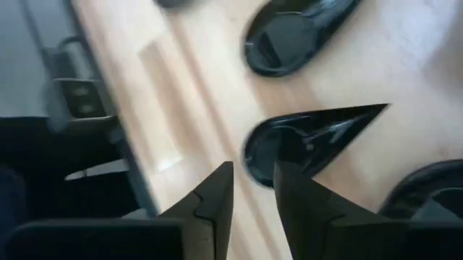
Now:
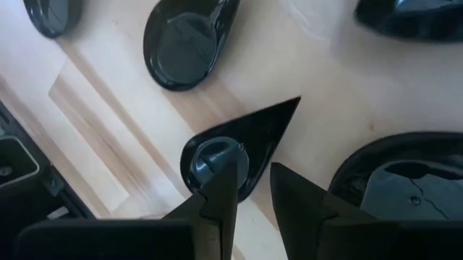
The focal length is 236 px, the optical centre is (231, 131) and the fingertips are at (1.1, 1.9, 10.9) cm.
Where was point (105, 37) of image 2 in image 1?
[210, 16]
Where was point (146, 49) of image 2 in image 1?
[248, 31]
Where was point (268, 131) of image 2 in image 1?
[341, 129]
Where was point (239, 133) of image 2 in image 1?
[310, 126]
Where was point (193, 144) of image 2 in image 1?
[261, 127]
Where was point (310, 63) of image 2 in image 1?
[400, 79]
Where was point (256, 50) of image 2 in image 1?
[348, 56]
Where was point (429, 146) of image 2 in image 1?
out of view
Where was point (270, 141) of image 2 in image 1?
[340, 139]
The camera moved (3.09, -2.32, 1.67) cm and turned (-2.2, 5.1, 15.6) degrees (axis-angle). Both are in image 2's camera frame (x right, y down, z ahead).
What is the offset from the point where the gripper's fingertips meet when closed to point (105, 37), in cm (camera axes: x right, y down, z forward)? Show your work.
In image 1: (210, 16)
Lens distortion: small
Corrected for the turn = (210, 16) rotated by (2.2, -5.1, -15.6) degrees = (155, 16)
Parallax in x = 155 − 105 = 50 px
Pixels from centre = 155 − 231 = -76 px
Depth = (focal length × move right − pixels from centre × move ahead) ÷ parallax = (236 × 3.09 − (-76) × 1.67) ÷ 50 = (729.24 − (-126.92)) ÷ 50 = 856.16 ÷ 50 = 17.1 cm
Right of the camera = (x − centre x) × depth ÷ focal length = (105 − 231) × 17.1 ÷ 236 = -9.1 cm
Down from the camera = (y − centre y) × depth ÷ focal length = (37 − 131) × 17.1 ÷ 236 = -6.8 cm
From the fingertips = (right, down, depth) − fingertips = (-9.1, -6.8, 17.1) − (1.1, 1.9, 10.9) = (-10.2, -8.7, 6.2) cm
Would the fingertips close on that exact spot? no
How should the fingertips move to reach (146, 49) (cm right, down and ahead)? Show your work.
In image 1: (248, 31)
Lens distortion: small
Corrected for the turn = (248, 31) rotated by (2.2, -5.1, -15.6) degrees = (198, 22)
Parallax in x = 198 − 146 = 52 px
Pixels from centre = 198 − 231 = -33 px
Depth = (focal length × move right − pixels from centre × move ahead) ÷ parallax = (236 × 3.09 − (-33) × 1.67) ÷ 52 = (729.24 − (-55.11)) ÷ 52 = 784.35 ÷ 52 = 15.1 cm
Right of the camera = (x − centre x) × depth ÷ focal length = (146 − 231) × 15.1 ÷ 236 = -5.4 cm
Down from the camera = (y − centre y) × depth ÷ focal length = (49 − 131) × 15.1 ÷ 236 = -5.2 cm
From the fingertips = (right, down, depth) − fingertips = (-5.4, -5.2, 15.1) − (1.1, 1.9, 10.9) = (-6.5, -7.1, 4.2) cm
Would the fingertips close on that exact spot? no
